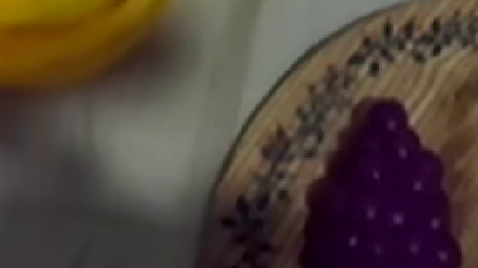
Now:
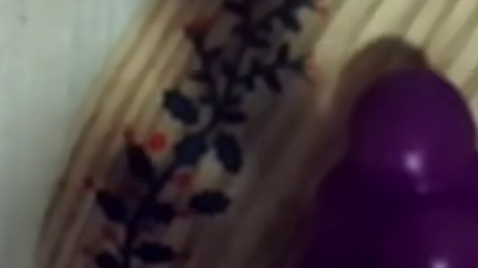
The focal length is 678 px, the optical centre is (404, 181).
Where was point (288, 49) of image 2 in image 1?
[344, 97]
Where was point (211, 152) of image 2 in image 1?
[312, 133]
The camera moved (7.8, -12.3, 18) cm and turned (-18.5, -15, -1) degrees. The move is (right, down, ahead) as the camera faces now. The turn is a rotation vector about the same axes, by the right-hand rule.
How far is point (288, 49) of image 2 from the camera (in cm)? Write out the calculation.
In image 1: (344, 97)
Lens distortion: small
With the camera's turn undone = (344, 97) rotated by (18.5, 15, 1) degrees = (531, -147)
Shift in x = 531 − 288 = 243 px
Pixels from centre = 531 − 404 = 127 px
Depth = (focal length × move right − pixels from centre × move ahead) ÷ shift = (678 × 7.8 − 127 × 18) ÷ 243 = (5288.4 − 2286) ÷ 243 = 3002.4 ÷ 243 = 12.4 cm
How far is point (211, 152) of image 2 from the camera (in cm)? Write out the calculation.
In image 1: (312, 133)
Lens distortion: too large to triangulate
Estimated depth ≈ 13.1 cm
